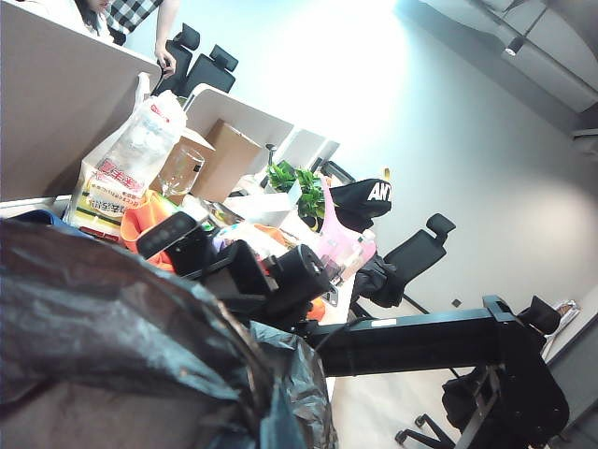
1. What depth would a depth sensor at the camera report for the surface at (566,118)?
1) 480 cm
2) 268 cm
1)
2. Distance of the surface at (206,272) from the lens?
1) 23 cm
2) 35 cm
2)
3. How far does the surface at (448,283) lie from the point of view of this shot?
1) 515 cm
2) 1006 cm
1)
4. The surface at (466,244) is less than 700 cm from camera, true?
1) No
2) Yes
2)
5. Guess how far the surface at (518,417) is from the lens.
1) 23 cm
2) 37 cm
2)
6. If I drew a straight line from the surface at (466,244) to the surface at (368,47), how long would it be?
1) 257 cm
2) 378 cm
1)
